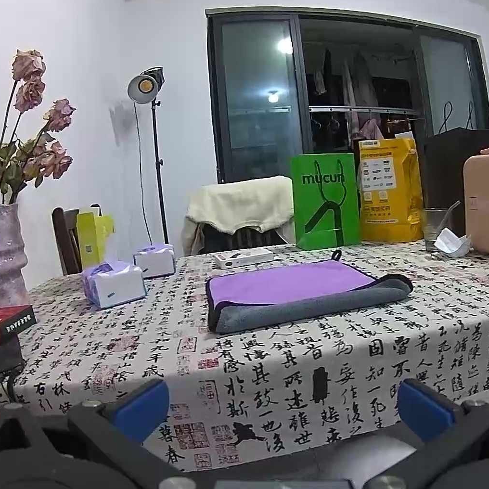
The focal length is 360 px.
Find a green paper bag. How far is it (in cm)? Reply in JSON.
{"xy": [327, 221], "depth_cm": 98.2}
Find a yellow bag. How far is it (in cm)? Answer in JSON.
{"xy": [388, 173], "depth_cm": 95.1}
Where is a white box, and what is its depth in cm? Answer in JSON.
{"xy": [156, 260], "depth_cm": 80.7}
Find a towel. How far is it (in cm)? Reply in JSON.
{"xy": [257, 203], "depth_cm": 176.3}
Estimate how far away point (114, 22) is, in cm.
155.0
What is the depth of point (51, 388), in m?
0.325
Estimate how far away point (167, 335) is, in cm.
45.1
